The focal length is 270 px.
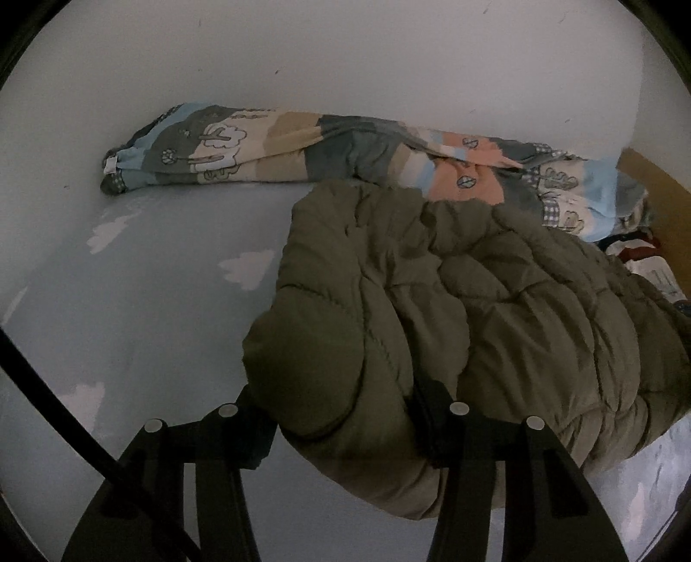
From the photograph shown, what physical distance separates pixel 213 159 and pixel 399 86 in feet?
2.254

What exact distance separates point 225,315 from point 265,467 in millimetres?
173

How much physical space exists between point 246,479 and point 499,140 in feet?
2.956

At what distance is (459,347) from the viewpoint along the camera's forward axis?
0.444ft

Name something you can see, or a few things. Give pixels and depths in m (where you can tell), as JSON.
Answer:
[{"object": "white wall", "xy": [346, 56]}, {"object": "olive-green quilted padded jacket", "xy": [475, 329], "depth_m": 0.147}]

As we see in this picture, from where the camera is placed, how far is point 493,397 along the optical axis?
114 mm

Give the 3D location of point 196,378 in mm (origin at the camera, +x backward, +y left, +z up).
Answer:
(-223, 147, -89)

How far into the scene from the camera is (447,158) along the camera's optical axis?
0.520m

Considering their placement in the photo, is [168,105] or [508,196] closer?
[508,196]

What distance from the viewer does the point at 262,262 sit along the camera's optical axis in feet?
1.154

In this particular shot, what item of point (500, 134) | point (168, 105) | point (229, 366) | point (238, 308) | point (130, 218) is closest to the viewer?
point (229, 366)

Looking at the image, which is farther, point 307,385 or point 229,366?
point 229,366

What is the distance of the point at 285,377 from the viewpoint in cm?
7.8

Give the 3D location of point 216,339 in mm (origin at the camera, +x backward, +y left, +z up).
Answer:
(-259, 138, -54)

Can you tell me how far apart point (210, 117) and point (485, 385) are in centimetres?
83.8

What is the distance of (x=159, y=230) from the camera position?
39.5 centimetres

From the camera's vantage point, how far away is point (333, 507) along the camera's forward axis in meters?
0.156

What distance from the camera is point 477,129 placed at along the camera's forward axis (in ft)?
2.570
